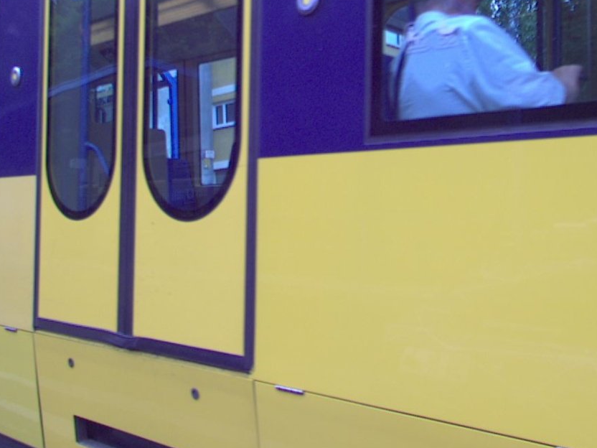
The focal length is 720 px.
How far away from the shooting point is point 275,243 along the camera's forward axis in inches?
91.5

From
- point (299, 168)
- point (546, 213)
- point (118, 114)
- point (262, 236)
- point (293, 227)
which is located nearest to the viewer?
point (546, 213)

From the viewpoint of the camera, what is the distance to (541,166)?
1.63 meters

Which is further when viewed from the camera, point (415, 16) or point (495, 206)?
point (415, 16)

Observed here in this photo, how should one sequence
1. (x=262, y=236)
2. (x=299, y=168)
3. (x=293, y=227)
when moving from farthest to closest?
(x=293, y=227)
(x=262, y=236)
(x=299, y=168)

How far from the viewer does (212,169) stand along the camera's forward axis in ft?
7.38

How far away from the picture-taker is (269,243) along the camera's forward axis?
234cm

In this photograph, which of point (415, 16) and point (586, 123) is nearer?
point (586, 123)

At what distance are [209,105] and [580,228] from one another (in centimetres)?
113

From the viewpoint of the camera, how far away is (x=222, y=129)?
7.33 ft

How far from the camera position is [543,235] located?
5.62 ft

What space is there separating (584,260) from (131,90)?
1846 mm

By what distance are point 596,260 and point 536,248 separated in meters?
0.15

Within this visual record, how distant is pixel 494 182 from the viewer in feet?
5.55

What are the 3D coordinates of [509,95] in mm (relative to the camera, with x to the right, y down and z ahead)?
(549, -327, 1851)

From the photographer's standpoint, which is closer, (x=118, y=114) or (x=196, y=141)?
(x=196, y=141)

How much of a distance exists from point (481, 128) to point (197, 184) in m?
0.94

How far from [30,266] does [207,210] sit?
1.24m

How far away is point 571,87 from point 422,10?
0.57 meters

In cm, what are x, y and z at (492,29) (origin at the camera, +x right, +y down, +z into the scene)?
(51, -49, 185)

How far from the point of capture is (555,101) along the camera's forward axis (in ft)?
5.54

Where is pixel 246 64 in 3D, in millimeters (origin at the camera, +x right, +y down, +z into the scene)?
(-165, -498, 2285)

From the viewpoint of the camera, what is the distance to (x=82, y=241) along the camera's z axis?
3007mm
